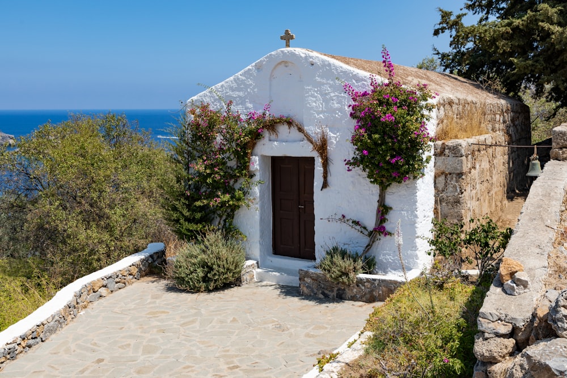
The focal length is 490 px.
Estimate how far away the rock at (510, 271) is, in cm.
406.2
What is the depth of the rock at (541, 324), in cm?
334.2
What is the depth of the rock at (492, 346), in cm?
346.1
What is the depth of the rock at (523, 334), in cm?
345.5
